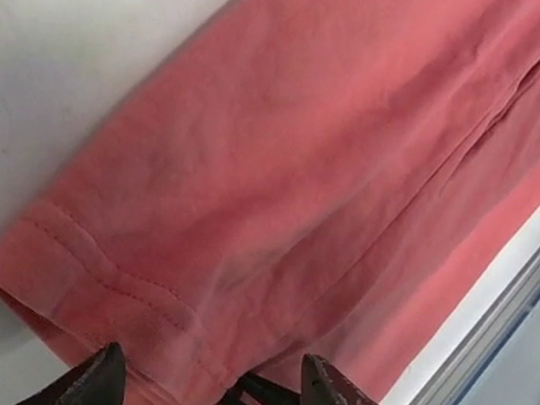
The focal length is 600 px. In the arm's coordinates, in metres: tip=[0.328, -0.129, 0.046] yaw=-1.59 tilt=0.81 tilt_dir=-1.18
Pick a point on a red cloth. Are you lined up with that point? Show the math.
Red cloth: at (306, 187)
Spot straight below the gripper: (164, 331)
Error right in the image ≈ 0.064 m
Error up in the image ≈ 0.020 m
Image right, in the arm's axes = (cos(yaw), sin(yaw)) = (cos(-1.59), sin(-1.59)) = (-0.019, -1.000)
Image up, in the arm's axes = (-sin(yaw), cos(yaw)) = (1.000, -0.019)
Move = error right × image right + error up × image up = 0.064 × (-0.019, -1.000) + 0.020 × (1.000, -0.019) = (0.019, -0.064) m
New position = tip + move = (0.328, -0.129) + (0.019, -0.064) = (0.347, -0.193) m
Length of the move = √(0.019² + (-0.064)²) = 0.067 m
Lined up (within 0.02 m)? 0.067 ≥ 0.02, so no
